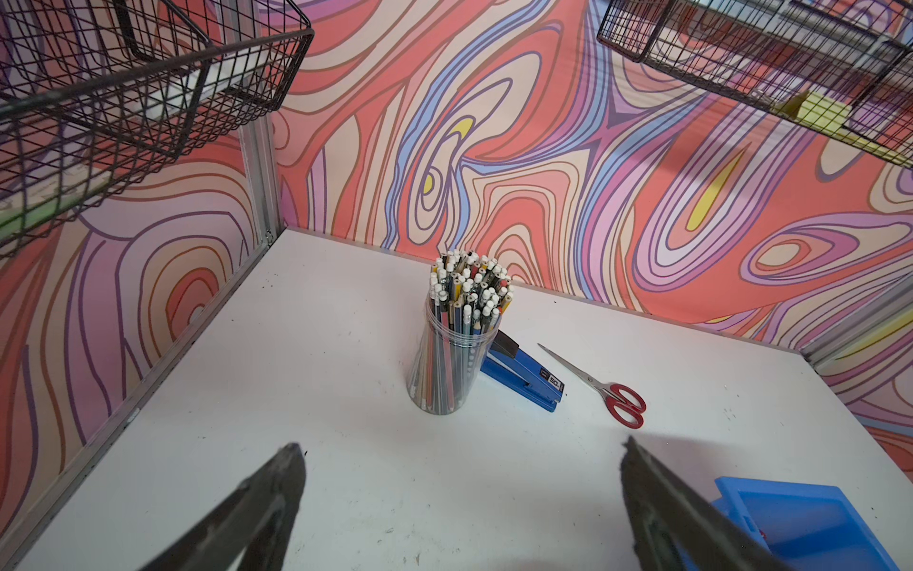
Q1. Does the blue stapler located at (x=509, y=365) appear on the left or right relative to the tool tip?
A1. Right

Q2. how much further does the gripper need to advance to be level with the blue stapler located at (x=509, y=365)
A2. 11.1 inches

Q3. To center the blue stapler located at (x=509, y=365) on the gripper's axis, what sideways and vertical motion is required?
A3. Right by 2.8 inches, down by 8.3 inches

